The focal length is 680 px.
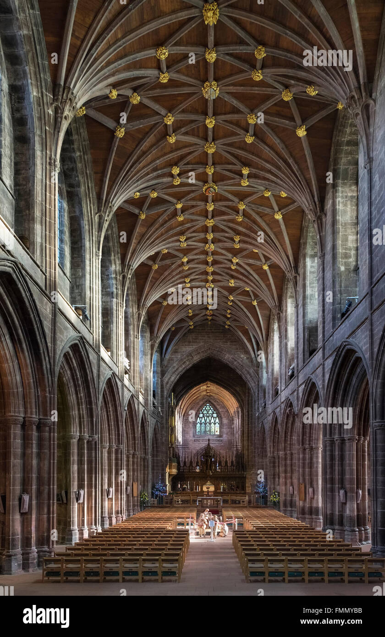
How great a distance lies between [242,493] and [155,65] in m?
40.1

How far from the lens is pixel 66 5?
18.2 metres

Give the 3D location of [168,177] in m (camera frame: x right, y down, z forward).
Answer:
(-1.05, -6.29, 30.14)

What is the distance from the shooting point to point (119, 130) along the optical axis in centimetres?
2458

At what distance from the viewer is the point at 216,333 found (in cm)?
5681

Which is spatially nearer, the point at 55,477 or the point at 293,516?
the point at 55,477

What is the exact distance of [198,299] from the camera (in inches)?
1922

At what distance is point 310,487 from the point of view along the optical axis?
31156 mm

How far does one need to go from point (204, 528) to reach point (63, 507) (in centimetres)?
829

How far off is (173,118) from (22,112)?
26.0 ft

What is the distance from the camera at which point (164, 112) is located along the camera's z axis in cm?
2506

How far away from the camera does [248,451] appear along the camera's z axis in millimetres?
62688

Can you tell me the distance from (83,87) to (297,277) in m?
17.1

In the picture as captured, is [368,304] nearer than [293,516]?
Yes

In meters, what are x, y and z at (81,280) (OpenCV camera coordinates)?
(-4.21, -1.45, 25.56)

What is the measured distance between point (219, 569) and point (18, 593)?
251 inches

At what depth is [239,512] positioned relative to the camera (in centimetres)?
3659

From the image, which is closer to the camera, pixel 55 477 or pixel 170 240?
pixel 55 477

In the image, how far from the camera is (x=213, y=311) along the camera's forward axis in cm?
5238

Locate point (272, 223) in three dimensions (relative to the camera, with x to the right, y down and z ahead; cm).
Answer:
(401, -474, 3384)

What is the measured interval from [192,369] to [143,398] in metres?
20.0
